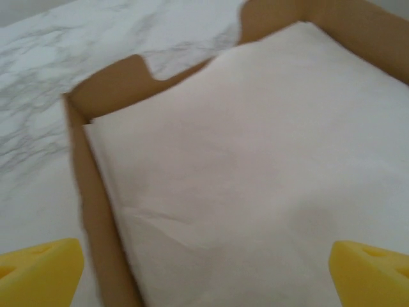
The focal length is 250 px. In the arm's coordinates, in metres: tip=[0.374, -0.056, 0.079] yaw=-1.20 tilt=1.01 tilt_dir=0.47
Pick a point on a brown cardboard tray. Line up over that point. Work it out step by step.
Brown cardboard tray: pixel (96, 211)
Where the gripper would land: (217, 268)
Gap right in the image ≈ -0.063 m
Gap up in the image ≈ 0.027 m
Image right, in the arm's axes = (cos(yaw), sin(yaw)) = (cos(-1.20), sin(-1.20)) = (0.362, -0.932)
Image up, in the arm's axes = (-sin(yaw), cos(yaw)) = (0.932, 0.362)
Move = gap right · image right + gap up · image up = -0.063 · (0.362, -0.932) + 0.027 · (0.932, 0.362) = (0.002, 0.068) m
Goal = tip + move = (0.374, -0.056) + (0.002, 0.068) = (0.376, 0.012) m
Distance to move = √(0.002² + 0.068²) = 0.068 m
Already lined up (within 0.02 m)? 0.068 ≥ 0.02, so no
